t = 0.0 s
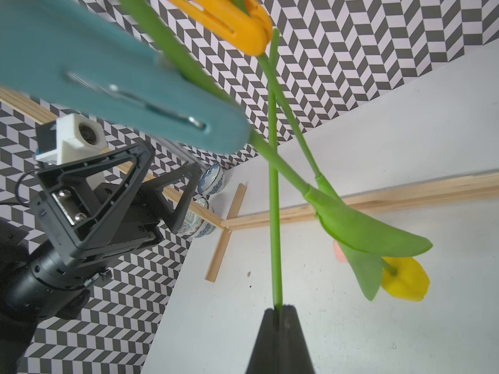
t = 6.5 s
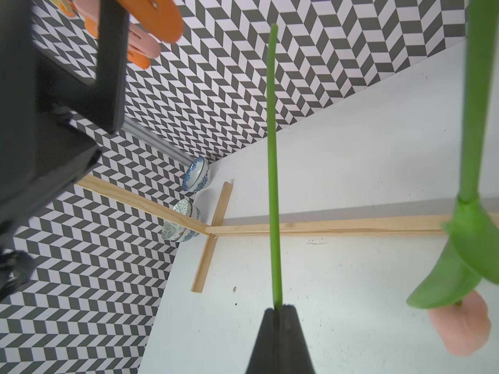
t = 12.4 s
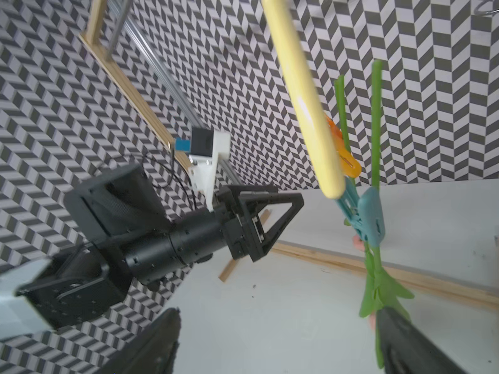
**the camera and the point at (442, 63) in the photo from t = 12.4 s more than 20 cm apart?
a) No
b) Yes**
b) Yes

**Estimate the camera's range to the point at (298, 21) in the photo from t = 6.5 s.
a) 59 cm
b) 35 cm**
b) 35 cm

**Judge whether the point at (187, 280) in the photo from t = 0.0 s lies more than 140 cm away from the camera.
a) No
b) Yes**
a) No

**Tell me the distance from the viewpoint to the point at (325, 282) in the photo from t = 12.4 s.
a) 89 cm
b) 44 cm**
b) 44 cm

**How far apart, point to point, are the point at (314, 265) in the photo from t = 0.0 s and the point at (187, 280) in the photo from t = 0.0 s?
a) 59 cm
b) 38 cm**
b) 38 cm

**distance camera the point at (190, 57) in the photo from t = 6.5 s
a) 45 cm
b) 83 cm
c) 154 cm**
a) 45 cm

